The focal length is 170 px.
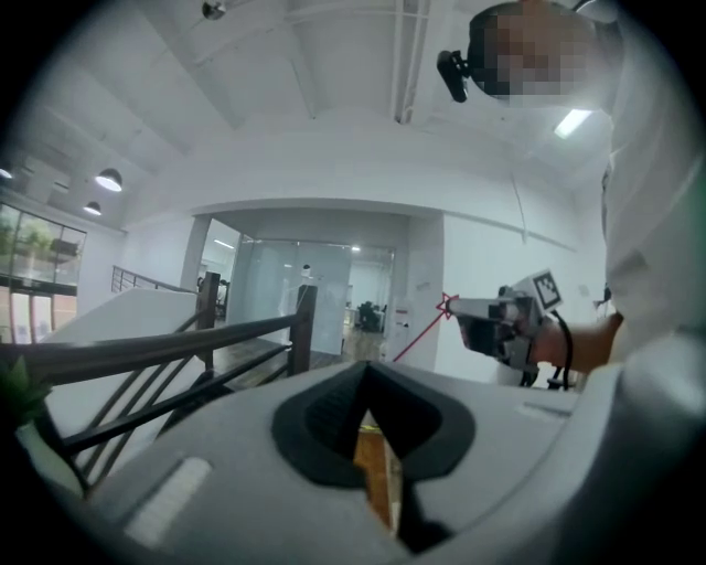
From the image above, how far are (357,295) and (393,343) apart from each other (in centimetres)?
304.5

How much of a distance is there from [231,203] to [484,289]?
10.655ft

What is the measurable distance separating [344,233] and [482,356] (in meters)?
3.483

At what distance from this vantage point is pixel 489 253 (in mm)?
1528

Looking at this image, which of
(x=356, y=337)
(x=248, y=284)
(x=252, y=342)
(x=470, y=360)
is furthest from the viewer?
(x=356, y=337)

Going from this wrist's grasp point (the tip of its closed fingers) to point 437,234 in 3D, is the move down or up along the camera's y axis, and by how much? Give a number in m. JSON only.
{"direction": "up", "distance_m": 0.586}

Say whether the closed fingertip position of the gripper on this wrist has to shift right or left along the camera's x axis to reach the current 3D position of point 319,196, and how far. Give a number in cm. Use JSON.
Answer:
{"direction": "left", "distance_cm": 46.0}

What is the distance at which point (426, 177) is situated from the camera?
161.7cm

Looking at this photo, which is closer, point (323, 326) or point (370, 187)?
point (370, 187)

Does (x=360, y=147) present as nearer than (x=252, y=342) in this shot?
Yes

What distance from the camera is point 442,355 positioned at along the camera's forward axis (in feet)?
4.764

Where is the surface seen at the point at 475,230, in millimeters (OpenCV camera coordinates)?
(1256, -549, 1565)

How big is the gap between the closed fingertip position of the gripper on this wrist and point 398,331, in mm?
2901

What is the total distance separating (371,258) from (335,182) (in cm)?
311.6

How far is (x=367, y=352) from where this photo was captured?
3.914 m

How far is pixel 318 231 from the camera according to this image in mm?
3840

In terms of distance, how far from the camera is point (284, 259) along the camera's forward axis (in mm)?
3955

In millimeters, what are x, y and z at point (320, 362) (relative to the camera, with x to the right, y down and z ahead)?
(-791, 1603, 2969)

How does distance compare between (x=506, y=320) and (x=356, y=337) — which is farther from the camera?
(x=356, y=337)

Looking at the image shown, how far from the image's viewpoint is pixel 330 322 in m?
3.689

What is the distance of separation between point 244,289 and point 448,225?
4610 mm

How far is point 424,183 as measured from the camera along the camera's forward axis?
160.8cm

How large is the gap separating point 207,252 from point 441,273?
774.3 cm

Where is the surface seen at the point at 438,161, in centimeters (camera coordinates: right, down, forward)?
(92.6, -142.5, 163.5)

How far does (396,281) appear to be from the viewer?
142.06 inches

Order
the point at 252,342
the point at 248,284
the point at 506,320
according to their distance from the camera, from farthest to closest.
the point at 248,284
the point at 252,342
the point at 506,320

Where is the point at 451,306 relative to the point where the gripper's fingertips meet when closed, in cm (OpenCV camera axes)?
(13.3, -1.3, 12.8)
